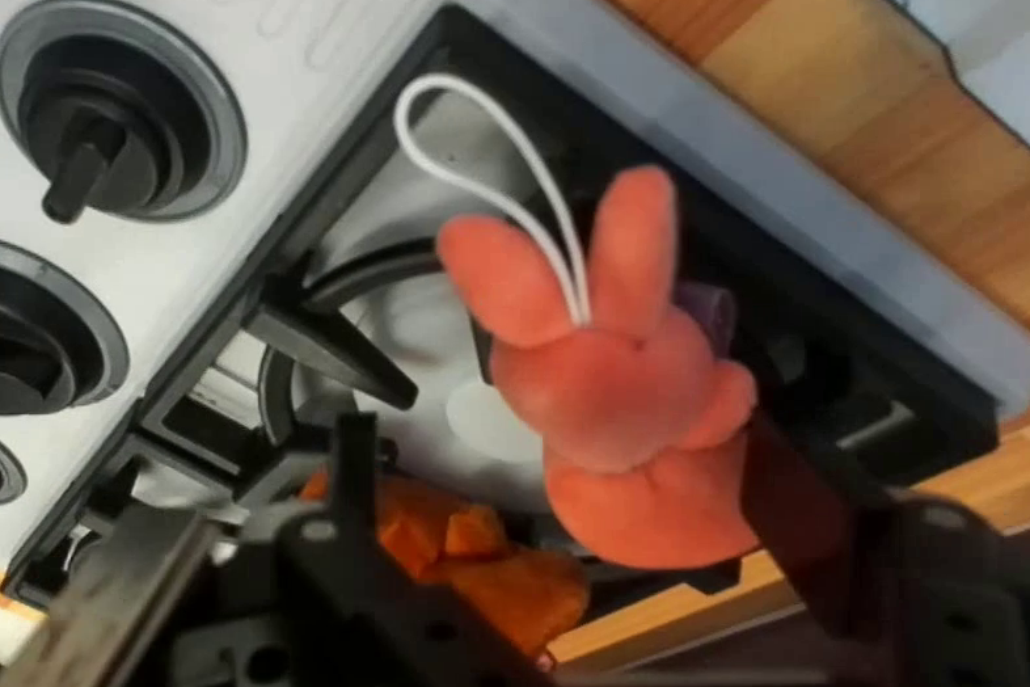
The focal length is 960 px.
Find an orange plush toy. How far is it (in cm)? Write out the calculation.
Position in the image: (617, 386)
Edges: (520, 417), (708, 340)
Apparent size = √((708 - 520)² + (417 - 340)²) = 203 px
Real size ≈ 3.3 cm
Distance from the camera = focal length × real size / apparent size = 960 × 3.3 / 203 = 15.6 cm
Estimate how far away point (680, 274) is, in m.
0.175
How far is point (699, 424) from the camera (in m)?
0.155
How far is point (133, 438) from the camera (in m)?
0.247
